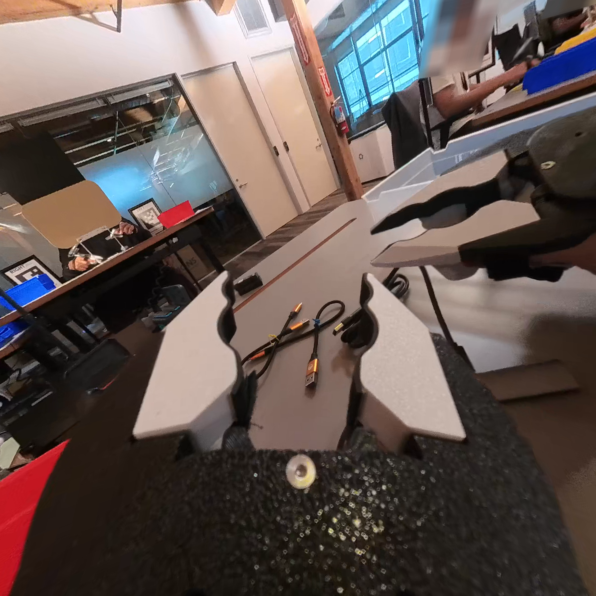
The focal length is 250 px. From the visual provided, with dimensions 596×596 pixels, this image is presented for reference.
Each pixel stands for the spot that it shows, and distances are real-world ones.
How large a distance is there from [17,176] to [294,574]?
1689 mm

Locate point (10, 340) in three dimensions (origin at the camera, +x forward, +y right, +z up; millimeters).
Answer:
(1293, -1488, -221)

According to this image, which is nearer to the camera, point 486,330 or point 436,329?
point 486,330

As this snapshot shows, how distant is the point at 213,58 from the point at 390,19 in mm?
2946

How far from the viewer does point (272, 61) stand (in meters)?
4.04

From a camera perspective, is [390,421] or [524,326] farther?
[524,326]

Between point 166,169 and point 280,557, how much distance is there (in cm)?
421.8

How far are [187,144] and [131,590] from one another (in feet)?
14.46

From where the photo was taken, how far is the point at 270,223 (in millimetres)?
4439

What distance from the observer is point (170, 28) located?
10.435 ft

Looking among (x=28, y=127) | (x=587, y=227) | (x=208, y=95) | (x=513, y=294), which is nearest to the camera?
(x=587, y=227)

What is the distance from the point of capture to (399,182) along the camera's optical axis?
1.397ft

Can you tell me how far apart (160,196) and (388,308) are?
159.91 inches

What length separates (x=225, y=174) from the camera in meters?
3.88

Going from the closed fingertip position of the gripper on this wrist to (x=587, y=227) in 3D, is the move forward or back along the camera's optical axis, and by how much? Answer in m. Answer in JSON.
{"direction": "back", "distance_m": 0.025}

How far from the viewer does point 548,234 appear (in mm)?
135

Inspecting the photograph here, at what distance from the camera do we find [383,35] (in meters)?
4.19

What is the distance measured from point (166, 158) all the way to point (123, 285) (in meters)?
2.69

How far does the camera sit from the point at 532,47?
1.66 meters

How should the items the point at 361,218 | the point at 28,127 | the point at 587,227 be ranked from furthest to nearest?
the point at 28,127 > the point at 361,218 > the point at 587,227

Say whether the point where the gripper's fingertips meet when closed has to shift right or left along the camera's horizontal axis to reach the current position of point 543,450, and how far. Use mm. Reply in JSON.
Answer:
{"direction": "right", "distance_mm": 139}

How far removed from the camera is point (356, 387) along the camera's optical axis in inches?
2.83

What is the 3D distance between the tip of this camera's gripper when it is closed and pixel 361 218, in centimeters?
54.7

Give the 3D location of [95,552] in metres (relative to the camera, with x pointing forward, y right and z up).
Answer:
(0.040, -0.032, -0.040)

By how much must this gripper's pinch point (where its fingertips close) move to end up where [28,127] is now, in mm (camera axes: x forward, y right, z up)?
(2480, -2834, 1783)

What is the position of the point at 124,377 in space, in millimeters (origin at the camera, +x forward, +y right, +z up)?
(72, -50, -23)

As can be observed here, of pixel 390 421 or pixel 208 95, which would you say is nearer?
pixel 390 421
